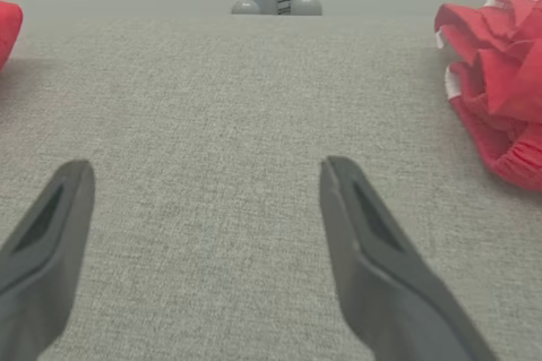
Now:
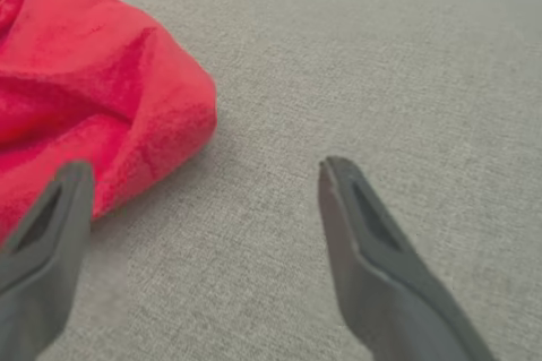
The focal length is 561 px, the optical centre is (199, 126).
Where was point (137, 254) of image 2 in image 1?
out of view
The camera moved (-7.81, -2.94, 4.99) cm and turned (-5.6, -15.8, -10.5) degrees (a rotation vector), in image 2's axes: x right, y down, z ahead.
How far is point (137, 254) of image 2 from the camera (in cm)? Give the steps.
In image 1: out of view, so can't triangulate
Depth by eye ~ 21.0 cm
